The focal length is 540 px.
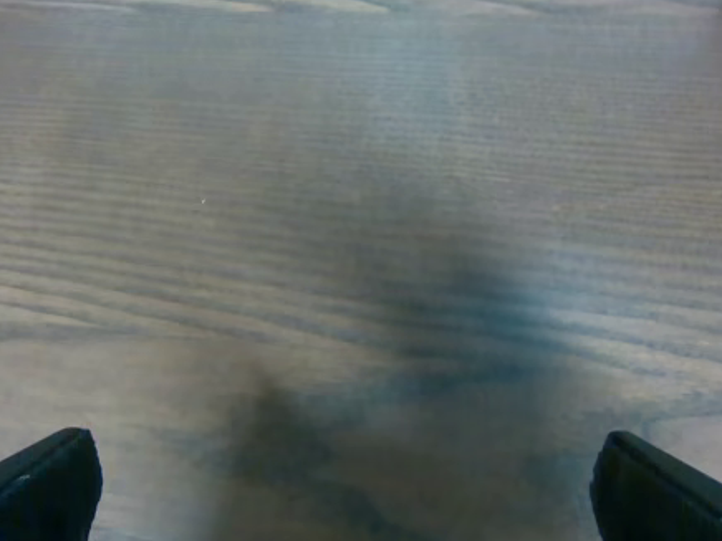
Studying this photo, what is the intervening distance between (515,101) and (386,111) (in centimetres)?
5.7

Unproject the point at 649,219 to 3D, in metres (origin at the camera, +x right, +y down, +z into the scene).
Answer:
(0.111, -0.020, 0.210)

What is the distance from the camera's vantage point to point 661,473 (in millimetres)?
78

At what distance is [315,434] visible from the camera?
0.588ft

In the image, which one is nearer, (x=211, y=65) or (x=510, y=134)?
(x=510, y=134)

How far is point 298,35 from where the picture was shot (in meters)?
0.270

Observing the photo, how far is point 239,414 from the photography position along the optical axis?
0.184 metres

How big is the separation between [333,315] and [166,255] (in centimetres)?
7.4

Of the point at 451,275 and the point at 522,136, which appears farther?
the point at 522,136

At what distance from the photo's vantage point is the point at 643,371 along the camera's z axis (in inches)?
7.20

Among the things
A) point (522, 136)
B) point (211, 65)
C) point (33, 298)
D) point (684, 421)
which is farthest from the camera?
point (211, 65)

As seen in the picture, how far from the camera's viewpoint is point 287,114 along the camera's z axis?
0.246 meters

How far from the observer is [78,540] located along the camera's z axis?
0.295ft

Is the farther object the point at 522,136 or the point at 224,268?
the point at 522,136

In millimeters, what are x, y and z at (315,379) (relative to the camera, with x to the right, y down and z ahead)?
(-16, 38, 188)

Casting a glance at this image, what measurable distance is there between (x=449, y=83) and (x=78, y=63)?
0.189 metres

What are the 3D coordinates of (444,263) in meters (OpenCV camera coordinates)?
(0.031, -0.003, 0.206)

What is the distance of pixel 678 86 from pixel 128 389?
260 mm

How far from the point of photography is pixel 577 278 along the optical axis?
20.0cm

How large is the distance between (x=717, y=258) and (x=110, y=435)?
22.7 cm

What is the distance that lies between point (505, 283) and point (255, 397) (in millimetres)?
99

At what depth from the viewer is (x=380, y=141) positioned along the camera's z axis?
23.5 cm

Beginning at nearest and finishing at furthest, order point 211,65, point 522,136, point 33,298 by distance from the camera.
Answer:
1. point 33,298
2. point 522,136
3. point 211,65
